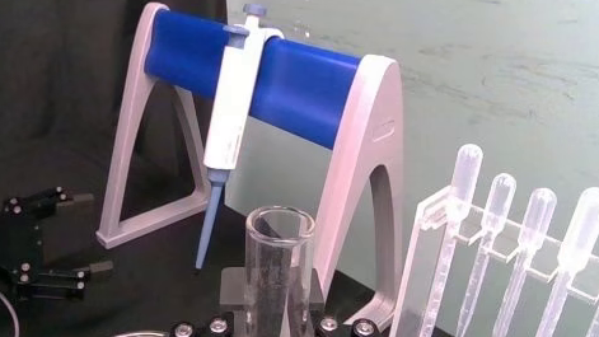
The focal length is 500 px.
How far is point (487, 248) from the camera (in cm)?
31.2
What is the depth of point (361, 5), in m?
0.783
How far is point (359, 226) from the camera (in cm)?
90.0
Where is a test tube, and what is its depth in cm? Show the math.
Location: (277, 230)
Endpoints: (244, 295), (308, 296)
Apparent span = √((308 - 244)² + (296 - 295)²) = 64 px
Physical span ≈ 1.7 cm
Depth = focal length × physical span / apparent span = 500 × 1.7 / 64 = 13.3 cm
